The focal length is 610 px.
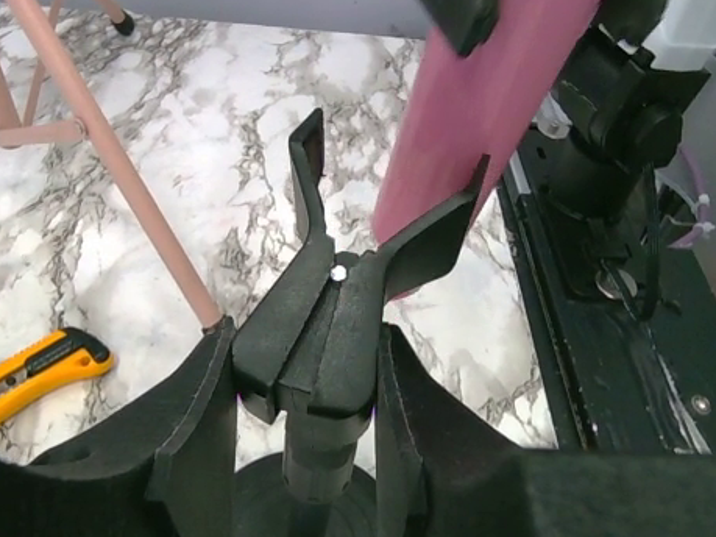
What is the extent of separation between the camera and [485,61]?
5.30 inches

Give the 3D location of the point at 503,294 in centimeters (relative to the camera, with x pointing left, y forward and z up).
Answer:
(-10.3, 43.8, -1.8)

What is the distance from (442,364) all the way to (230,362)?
29.0 centimetres

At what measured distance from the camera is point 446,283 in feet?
1.44

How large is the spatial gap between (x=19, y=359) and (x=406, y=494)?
366 mm

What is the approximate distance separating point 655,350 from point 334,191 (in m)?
0.26

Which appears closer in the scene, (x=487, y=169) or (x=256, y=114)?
(x=487, y=169)

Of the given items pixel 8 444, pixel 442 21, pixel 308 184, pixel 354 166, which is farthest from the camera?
pixel 354 166

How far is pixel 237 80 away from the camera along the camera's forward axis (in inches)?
22.30

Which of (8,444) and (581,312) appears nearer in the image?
(8,444)

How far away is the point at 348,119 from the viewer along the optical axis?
0.55 m

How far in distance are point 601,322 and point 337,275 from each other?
343 millimetres

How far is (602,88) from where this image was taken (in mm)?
395

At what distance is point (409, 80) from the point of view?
1.972 feet

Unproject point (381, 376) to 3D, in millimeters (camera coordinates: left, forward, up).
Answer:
(-4, 114, -20)

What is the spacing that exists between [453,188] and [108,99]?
452 mm

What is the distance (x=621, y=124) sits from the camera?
39.4 cm

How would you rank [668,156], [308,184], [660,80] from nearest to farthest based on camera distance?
1. [308,184]
2. [660,80]
3. [668,156]

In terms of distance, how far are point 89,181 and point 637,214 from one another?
43.2 centimetres

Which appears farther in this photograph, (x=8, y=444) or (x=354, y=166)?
(x=354, y=166)

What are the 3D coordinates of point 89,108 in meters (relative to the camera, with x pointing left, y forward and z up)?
(0.139, 0.309, 0.083)

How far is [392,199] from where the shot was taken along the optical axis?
19.0 cm

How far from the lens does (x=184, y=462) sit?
69 mm
